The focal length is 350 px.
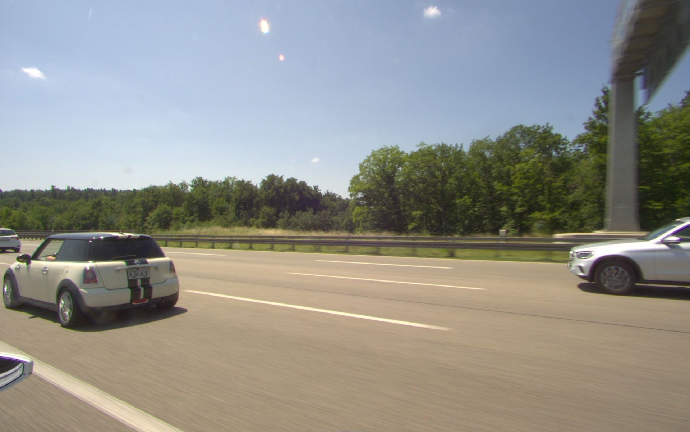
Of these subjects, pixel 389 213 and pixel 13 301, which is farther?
pixel 389 213

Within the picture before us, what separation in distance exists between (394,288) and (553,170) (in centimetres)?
5496

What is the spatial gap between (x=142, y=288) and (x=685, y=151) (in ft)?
168

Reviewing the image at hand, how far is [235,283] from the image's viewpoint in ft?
31.1

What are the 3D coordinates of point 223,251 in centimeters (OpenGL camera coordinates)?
(-742, -171, -2147)

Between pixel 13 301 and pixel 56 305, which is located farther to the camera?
pixel 13 301

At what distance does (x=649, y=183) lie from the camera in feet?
132

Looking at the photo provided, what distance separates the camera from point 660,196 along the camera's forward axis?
41.6m

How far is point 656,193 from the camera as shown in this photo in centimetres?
4216

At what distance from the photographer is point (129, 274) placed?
186 inches

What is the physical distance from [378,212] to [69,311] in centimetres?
5777

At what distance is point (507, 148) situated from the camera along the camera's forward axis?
176 feet

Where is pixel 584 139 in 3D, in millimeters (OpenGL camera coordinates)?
(29248, 9805, -43132)

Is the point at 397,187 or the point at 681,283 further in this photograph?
the point at 397,187

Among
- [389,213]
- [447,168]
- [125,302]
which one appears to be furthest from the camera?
[389,213]

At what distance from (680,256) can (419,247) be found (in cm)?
1088

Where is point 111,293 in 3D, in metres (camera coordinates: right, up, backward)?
(-3.03, -0.88, -4.58)

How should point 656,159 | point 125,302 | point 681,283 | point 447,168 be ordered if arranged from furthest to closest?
1. point 447,168
2. point 656,159
3. point 681,283
4. point 125,302

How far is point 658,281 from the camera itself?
719 centimetres

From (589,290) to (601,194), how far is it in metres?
40.8

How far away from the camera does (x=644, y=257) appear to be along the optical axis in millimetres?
7274

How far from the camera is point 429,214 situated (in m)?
62.8

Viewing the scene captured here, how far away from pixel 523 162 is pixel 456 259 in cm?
3920
